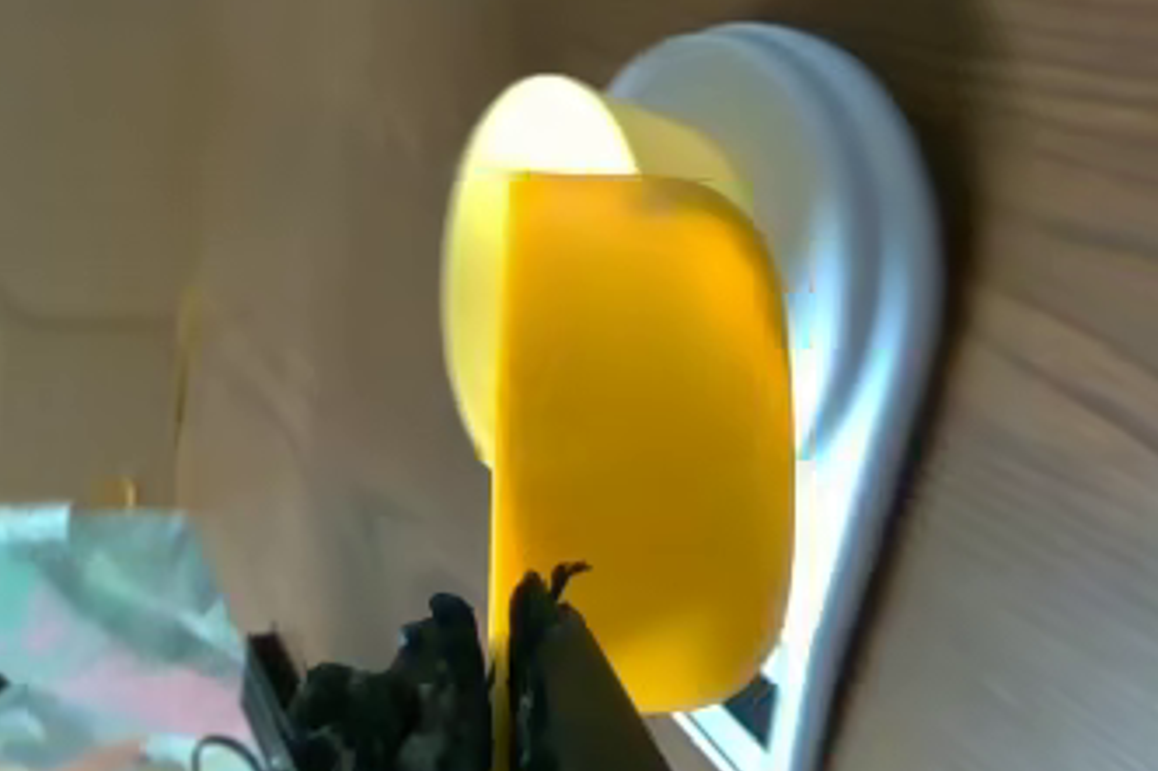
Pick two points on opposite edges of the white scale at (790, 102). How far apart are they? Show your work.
Actual span ≈ 19.5 cm
Opposite edges: (757, 25), (833, 701)
Span in the image = √((833 - 757)² + (701 - 25)²) = 680 px
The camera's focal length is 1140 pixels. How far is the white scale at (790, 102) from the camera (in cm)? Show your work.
Distance = focal length × actual span / span in the image = 1140 × 19.5 / 680 = 32.7 cm
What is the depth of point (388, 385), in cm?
64.8
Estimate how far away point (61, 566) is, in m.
1.150
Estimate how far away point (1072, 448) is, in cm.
26.4
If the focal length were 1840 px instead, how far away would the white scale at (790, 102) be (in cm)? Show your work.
Distance = focal length × actual span / span in the image = 1840 × 19.5 / 680 = 52.8 cm
